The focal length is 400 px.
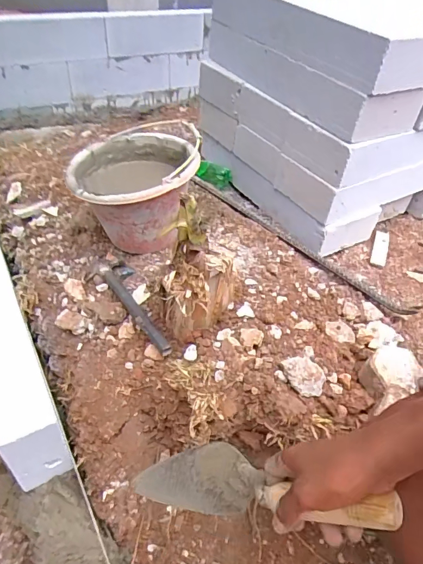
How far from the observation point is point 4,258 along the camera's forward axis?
1.077 m

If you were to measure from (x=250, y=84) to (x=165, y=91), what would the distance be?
5.032 feet

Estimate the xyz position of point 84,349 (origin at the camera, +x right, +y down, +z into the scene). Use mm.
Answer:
(-268, 142, 843)

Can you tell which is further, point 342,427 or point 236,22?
point 236,22

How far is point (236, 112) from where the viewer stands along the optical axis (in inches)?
43.40

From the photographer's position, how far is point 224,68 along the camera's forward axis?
3.583 feet

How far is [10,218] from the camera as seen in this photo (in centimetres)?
112.4

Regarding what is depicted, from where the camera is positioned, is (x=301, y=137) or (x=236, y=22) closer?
(x=301, y=137)

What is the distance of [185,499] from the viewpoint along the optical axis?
499 millimetres

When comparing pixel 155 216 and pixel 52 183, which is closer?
pixel 155 216

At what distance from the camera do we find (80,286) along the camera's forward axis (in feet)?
2.986

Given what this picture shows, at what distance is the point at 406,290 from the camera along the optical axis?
973 mm

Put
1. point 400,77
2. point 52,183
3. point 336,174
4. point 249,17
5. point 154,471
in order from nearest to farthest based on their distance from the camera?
point 154,471 → point 400,77 → point 336,174 → point 249,17 → point 52,183

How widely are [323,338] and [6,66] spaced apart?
6.875 ft

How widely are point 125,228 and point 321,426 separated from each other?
554mm

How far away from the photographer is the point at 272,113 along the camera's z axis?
1.001 meters

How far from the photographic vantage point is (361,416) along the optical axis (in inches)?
28.11

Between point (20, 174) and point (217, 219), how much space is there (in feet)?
2.351

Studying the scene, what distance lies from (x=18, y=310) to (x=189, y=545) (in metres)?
0.623

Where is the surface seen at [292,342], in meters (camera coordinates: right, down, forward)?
(0.160, 0.120, 0.791)

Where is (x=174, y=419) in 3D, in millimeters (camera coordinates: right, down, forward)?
(-70, 260, 759)

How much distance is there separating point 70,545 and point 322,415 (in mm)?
504

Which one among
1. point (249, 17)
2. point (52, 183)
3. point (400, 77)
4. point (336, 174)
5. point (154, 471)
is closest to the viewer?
point (154, 471)
